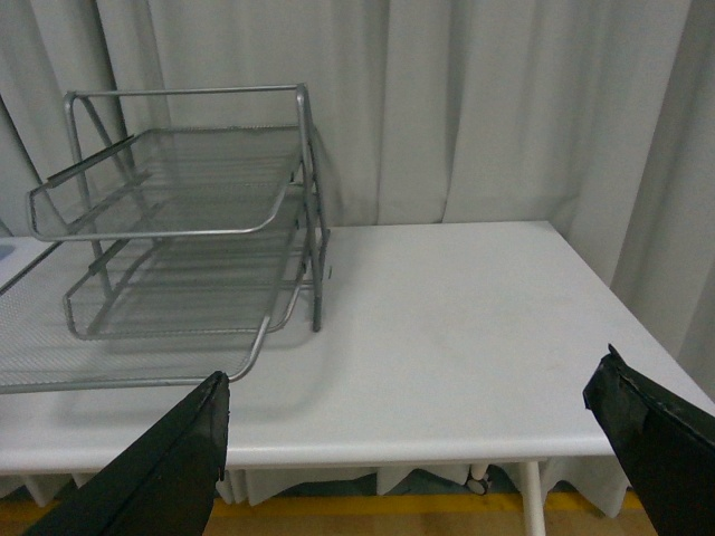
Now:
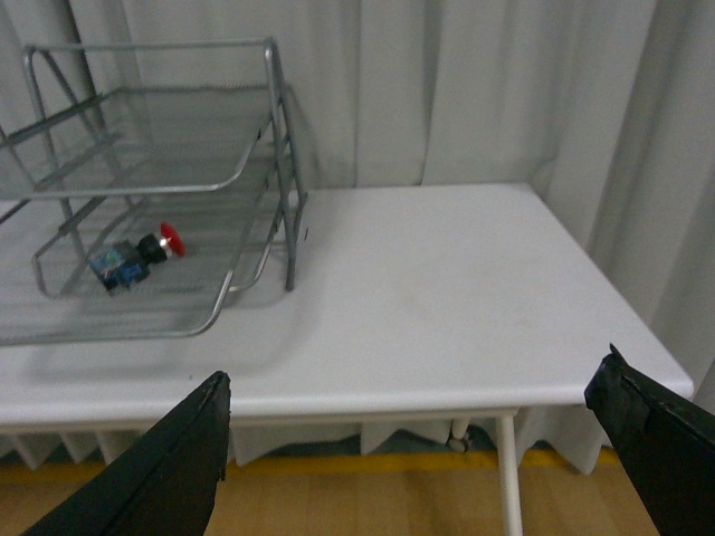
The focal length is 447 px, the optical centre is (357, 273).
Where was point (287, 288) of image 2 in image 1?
[314, 329]
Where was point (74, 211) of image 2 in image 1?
[103, 250]
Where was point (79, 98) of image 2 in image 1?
[113, 140]
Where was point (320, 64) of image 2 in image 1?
[345, 106]
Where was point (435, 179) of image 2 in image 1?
[456, 216]
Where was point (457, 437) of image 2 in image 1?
[476, 478]
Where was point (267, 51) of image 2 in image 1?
[299, 97]
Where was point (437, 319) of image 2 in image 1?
[467, 363]
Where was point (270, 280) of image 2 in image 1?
[297, 320]
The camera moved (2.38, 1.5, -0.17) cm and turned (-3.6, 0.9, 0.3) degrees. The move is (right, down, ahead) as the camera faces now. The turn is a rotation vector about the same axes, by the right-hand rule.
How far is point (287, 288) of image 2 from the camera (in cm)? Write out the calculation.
In image 1: (314, 329)
Lens distortion: small
Corrected for the turn = (314, 329) rotated by (3.6, -0.9, -0.3) degrees = (307, 301)
Parallax in x = 307 - 287 = 20 px
Pixels from centre = 307 - 357 = -50 px
Depth = (focal length × move right - pixels from centre × move ahead) / parallax = (447 × 2.38 - (-50) × (-0.17)) / 20 = (1063.86 - 8.5) / 20 = 1055.36 / 20 = 52.8 cm
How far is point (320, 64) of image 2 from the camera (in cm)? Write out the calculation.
In image 1: (345, 106)
Lens distortion: small
Corrected for the turn = (345, 106) rotated by (3.6, -0.9, -0.3) degrees = (337, 73)
Parallax in x = 337 - 320 = 17 px
Pixels from centre = 337 - 357 = -20 px
Depth = (focal length × move right - pixels from centre × move ahead) / parallax = (447 × 2.38 - (-20) × (-0.17)) / 17 = (1063.86 - 3.4) / 17 = 1060.46 / 17 = 62.4 cm
